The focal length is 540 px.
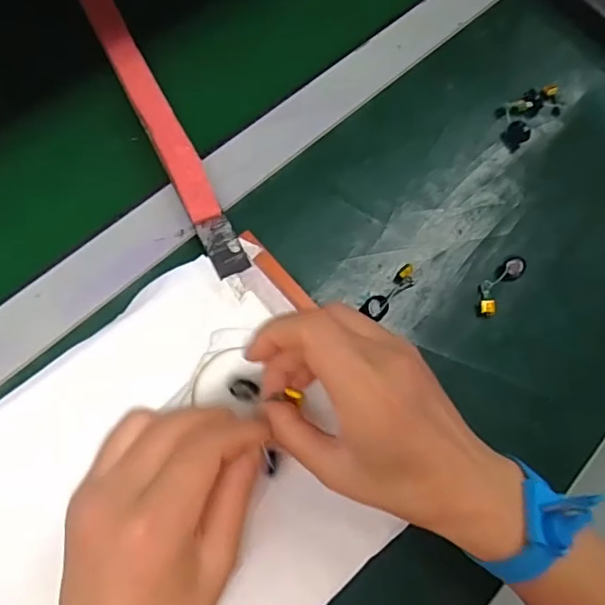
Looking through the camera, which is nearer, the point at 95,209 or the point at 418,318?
the point at 418,318

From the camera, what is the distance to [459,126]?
432 mm

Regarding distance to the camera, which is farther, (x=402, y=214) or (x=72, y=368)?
(x=402, y=214)

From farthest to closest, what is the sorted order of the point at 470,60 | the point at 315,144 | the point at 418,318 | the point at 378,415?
the point at 470,60
the point at 315,144
the point at 418,318
the point at 378,415

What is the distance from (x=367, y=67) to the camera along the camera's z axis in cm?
43.6

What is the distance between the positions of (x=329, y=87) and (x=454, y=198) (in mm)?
133

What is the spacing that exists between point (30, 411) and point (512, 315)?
12.72 inches

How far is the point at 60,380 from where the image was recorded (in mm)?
322

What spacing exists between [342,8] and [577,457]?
16.00 inches

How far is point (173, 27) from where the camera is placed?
1.406 ft

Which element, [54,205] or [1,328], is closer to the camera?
[1,328]

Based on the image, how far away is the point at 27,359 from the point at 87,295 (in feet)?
0.173

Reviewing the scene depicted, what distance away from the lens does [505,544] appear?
25.1 cm

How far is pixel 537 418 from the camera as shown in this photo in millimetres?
364

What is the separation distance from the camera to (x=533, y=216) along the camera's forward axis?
409mm

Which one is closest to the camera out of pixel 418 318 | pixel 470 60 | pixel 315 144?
pixel 418 318

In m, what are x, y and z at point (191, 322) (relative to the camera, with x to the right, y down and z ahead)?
(-0.071, 0.013, 0.344)

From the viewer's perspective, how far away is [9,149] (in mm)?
388

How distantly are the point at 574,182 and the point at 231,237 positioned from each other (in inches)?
10.82

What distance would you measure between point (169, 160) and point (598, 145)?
0.341m

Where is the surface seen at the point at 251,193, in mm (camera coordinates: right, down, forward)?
(-37, -79, 393)

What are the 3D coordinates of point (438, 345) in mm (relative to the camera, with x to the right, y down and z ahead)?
(94, 30, 375)

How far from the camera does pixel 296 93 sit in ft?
1.389
